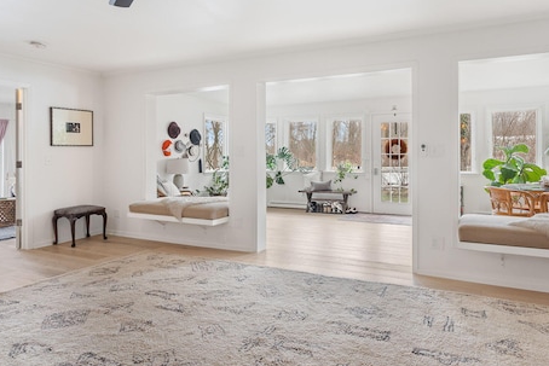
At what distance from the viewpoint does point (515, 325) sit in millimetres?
2550

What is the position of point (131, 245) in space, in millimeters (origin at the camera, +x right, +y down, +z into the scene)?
(-1825, 796, 5268)

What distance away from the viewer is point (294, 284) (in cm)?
355

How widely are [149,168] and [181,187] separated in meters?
1.66

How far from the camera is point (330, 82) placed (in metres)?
6.51

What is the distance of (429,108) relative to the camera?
11.7 feet

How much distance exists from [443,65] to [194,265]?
3.24 metres

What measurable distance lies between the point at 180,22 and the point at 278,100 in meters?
4.87

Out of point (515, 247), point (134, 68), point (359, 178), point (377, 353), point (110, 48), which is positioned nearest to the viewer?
point (377, 353)

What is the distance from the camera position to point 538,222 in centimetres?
304

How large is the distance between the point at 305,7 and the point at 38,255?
13.7 ft

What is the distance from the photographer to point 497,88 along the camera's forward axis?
21.2ft

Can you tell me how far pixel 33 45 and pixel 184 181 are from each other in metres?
3.78

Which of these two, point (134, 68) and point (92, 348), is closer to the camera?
point (92, 348)

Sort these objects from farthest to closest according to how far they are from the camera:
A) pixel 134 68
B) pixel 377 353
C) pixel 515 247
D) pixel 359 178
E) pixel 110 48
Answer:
pixel 359 178
pixel 134 68
pixel 110 48
pixel 515 247
pixel 377 353

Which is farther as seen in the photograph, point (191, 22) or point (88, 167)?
point (88, 167)

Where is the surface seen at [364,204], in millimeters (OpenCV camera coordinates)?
(1877, 442, 7872)

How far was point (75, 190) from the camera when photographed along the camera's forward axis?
225 inches

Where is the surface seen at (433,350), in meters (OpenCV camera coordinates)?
(0.95, 1.00, 2.29)

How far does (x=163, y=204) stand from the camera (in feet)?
16.6

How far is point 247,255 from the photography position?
183 inches

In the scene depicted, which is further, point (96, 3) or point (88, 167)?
point (88, 167)

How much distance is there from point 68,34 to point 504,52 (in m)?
4.20
